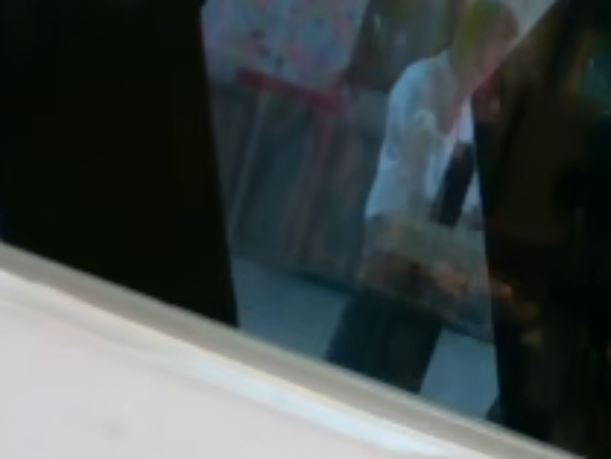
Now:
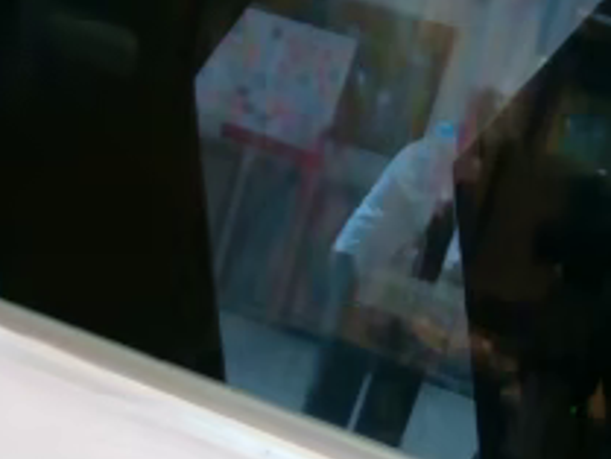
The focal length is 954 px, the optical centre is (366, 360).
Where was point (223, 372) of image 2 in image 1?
[236, 317]
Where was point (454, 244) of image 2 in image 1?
[473, 188]
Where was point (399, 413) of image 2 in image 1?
[418, 359]
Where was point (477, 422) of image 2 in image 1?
[498, 368]
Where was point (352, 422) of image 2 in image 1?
[369, 367]
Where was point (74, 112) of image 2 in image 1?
[77, 51]
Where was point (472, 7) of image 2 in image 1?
out of view
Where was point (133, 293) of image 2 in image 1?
[140, 239]
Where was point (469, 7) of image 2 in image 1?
out of view
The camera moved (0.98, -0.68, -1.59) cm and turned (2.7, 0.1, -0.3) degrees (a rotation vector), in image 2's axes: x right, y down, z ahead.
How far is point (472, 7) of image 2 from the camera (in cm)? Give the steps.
Same point in image 1: out of view, so can't triangulate
Estimated depth ≈ 63.6 cm
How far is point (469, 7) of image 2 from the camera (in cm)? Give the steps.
Same point in image 1: out of view, so can't triangulate
Estimated depth ≈ 63.6 cm
